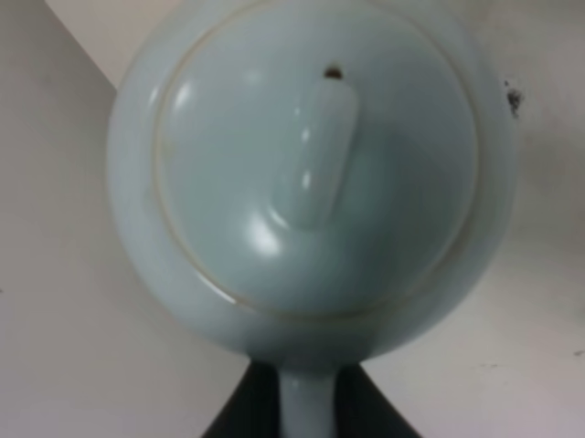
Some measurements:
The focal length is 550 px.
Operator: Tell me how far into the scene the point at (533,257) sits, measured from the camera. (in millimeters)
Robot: 196 millimeters
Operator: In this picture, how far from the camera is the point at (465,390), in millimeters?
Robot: 273 millimeters
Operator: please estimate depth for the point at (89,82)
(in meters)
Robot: 0.359 meters
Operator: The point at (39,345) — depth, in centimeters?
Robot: 30.9 centimeters
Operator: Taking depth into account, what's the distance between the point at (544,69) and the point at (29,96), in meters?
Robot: 0.306 meters
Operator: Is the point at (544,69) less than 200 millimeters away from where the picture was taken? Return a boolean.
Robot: true
